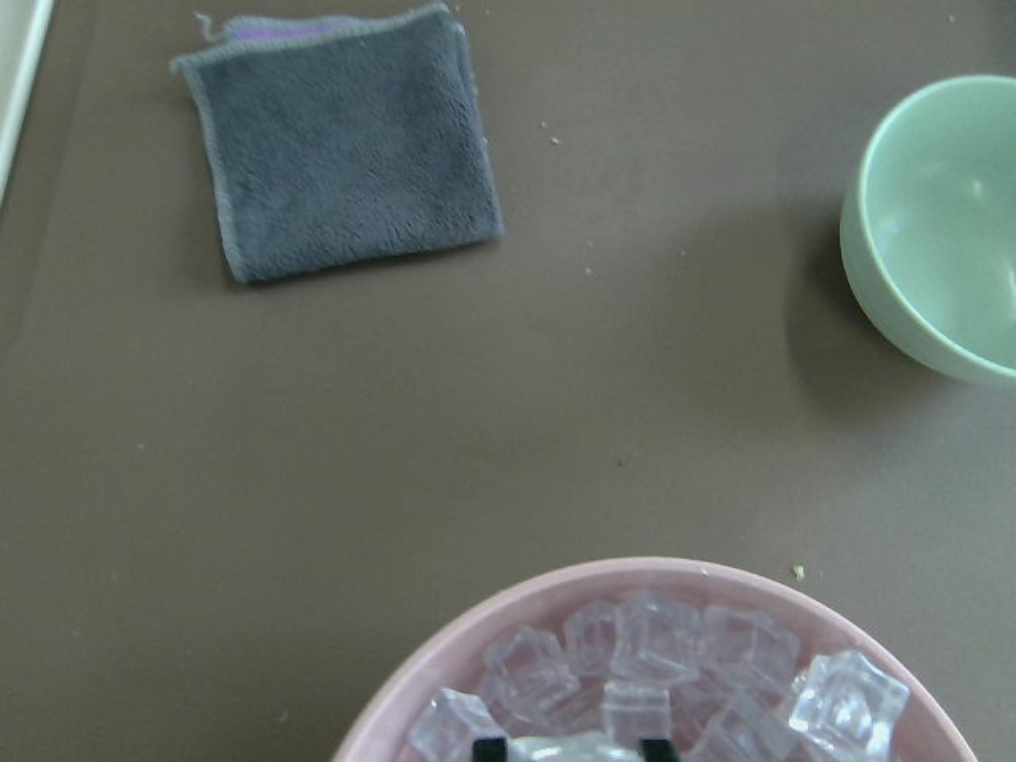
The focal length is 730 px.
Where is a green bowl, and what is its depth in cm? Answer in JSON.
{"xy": [929, 207], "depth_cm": 34.0}
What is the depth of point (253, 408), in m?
0.315
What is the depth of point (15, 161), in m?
0.338
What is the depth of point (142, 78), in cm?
35.3
